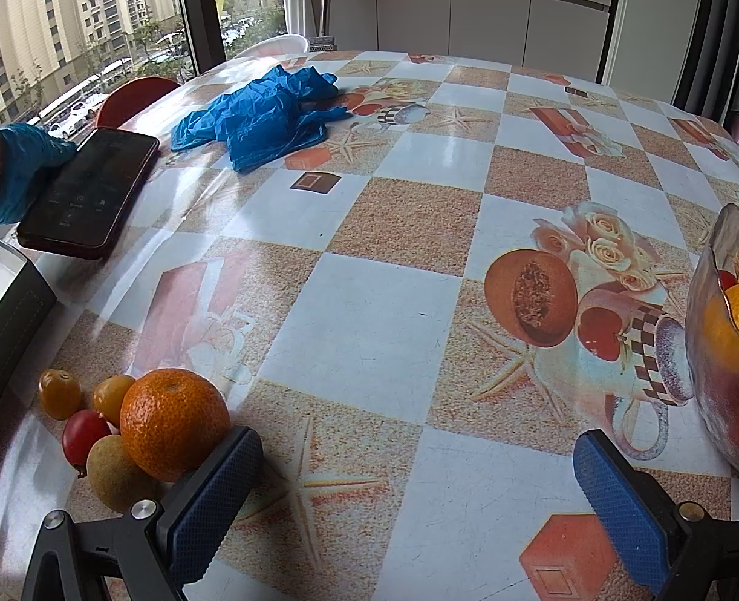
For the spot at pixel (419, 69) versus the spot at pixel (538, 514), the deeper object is the spot at pixel (419, 69).
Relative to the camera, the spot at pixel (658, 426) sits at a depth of 10.0 centimetres.
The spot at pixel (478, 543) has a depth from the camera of 8.8 centimetres.
